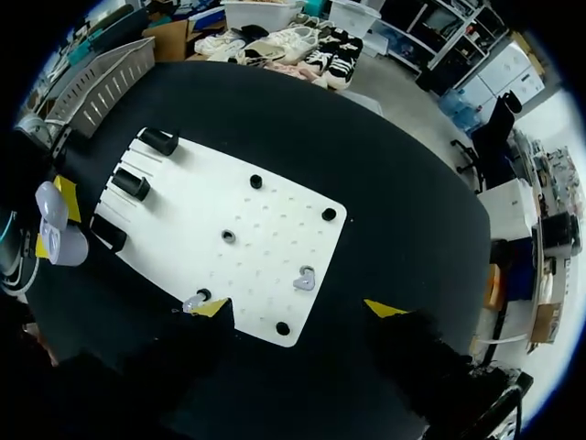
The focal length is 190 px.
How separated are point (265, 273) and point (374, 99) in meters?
1.826

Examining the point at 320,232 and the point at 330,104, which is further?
the point at 330,104

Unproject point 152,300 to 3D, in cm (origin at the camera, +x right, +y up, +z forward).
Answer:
(-15.7, -7.6, 15.6)

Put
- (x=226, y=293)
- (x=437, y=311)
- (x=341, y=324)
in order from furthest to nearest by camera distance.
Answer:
1. (x=437, y=311)
2. (x=341, y=324)
3. (x=226, y=293)

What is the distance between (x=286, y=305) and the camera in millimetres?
175

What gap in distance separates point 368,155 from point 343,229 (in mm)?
115

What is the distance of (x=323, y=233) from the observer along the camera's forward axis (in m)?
0.195

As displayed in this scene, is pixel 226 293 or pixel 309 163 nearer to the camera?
pixel 226 293

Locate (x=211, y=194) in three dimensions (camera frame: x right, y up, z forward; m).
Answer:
(-0.087, 0.036, 0.181)

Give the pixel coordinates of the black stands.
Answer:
(131, 183)

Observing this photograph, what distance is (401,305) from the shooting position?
205mm

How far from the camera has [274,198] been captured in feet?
0.631

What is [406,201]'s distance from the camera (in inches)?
9.21

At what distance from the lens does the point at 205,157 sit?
187 mm

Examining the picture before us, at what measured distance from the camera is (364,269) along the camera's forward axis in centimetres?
20.4

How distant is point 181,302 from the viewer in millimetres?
163

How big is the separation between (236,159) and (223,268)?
11.6 centimetres

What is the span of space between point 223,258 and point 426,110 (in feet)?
8.124
